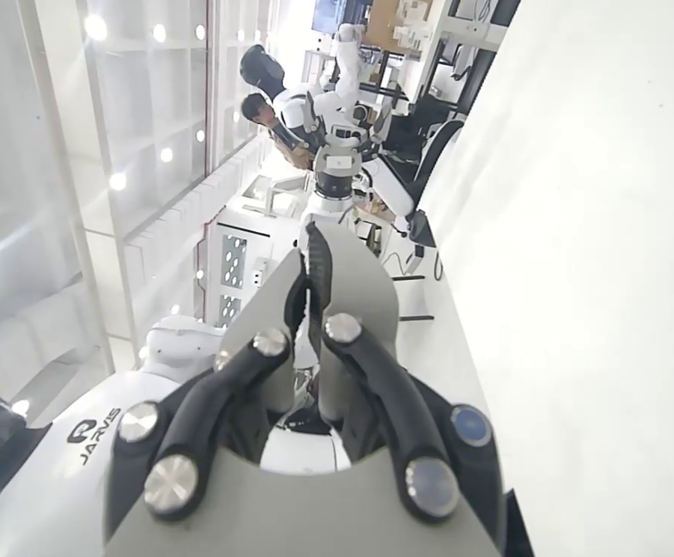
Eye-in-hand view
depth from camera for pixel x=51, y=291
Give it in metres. Around 3.566 metres.
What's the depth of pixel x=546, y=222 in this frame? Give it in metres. Around 0.316 metres.
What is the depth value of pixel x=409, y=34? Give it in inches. Around 57.8 inches.
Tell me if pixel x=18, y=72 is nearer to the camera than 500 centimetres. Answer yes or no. Yes.
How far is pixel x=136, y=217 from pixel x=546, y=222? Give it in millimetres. Around 4502 millimetres.
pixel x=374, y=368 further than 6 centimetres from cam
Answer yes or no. Yes.
